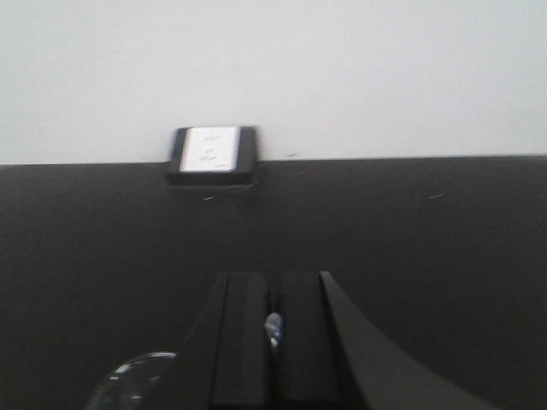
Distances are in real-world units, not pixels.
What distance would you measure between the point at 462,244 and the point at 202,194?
37.8 centimetres

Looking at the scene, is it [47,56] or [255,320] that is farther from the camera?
[47,56]

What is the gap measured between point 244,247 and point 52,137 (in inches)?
18.32

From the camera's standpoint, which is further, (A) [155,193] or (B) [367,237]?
(A) [155,193]

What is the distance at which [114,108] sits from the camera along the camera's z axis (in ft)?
2.41

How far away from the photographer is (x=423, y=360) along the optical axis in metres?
0.39

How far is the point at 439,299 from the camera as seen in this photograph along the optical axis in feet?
1.47

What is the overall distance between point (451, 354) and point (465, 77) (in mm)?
433

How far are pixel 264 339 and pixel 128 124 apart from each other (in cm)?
72.3

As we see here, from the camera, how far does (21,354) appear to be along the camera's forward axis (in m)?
0.41

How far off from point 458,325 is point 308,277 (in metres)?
0.36

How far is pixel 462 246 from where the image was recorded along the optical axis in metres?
0.52

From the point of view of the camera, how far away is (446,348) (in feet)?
1.29

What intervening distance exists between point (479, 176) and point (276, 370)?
0.66m

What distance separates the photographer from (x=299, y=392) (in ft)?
0.25

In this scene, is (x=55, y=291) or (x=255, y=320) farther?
(x=55, y=291)

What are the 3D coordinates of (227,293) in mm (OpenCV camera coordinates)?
(-11, 25, 103)

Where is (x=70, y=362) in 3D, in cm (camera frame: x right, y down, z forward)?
(-19.2, 16.2, 40.4)

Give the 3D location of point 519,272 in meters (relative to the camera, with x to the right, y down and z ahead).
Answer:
(0.272, 0.089, 0.473)

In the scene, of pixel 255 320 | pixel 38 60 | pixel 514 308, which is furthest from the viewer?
pixel 38 60

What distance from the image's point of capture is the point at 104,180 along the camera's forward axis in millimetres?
733

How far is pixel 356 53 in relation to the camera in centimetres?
64.5

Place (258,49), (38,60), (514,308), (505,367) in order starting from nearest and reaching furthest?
(505,367) < (514,308) < (258,49) < (38,60)
